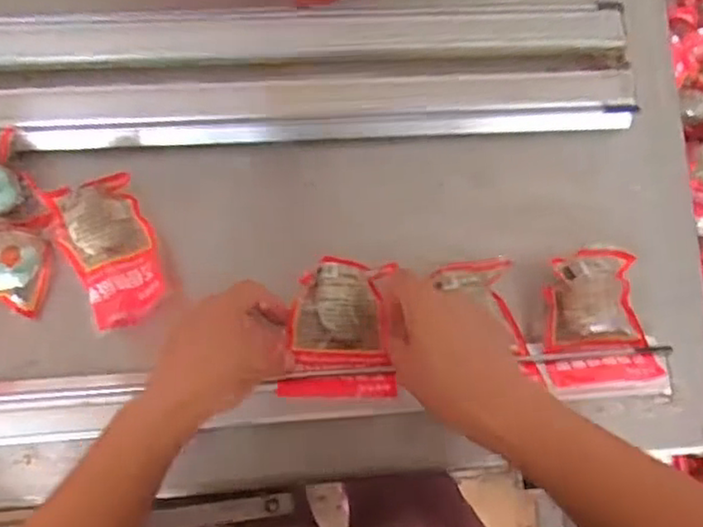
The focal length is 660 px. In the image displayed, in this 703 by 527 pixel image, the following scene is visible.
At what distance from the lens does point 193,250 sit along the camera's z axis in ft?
1.902

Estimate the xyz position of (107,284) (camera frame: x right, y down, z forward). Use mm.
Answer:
(-184, 16, 493)

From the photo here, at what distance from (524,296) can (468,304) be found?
186 mm

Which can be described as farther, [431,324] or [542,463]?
[431,324]

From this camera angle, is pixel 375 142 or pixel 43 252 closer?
pixel 43 252

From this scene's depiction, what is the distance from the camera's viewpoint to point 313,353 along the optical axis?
50.8 centimetres

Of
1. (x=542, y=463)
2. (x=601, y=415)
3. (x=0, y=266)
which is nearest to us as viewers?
(x=542, y=463)

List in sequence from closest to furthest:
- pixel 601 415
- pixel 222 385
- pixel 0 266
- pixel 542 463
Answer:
pixel 542 463 < pixel 222 385 < pixel 0 266 < pixel 601 415

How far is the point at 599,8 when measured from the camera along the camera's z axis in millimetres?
597

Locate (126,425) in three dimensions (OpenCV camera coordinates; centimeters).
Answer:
(-12.5, 9.0, 36.5)

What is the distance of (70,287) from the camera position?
53.2 cm

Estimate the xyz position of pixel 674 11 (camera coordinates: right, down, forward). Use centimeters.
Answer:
(43.1, -33.7, 87.6)

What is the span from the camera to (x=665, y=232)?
0.606m

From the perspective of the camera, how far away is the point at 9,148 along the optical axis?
20.20 inches

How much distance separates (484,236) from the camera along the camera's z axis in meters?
0.593

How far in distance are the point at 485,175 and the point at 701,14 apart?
20.39 inches

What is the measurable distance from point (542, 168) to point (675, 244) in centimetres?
14.5

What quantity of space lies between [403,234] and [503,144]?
0.392ft

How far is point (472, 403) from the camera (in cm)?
39.6

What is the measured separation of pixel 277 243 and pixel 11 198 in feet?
0.720

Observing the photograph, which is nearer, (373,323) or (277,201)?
(373,323)

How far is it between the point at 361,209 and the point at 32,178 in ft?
0.914

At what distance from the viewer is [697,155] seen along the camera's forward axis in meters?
0.829
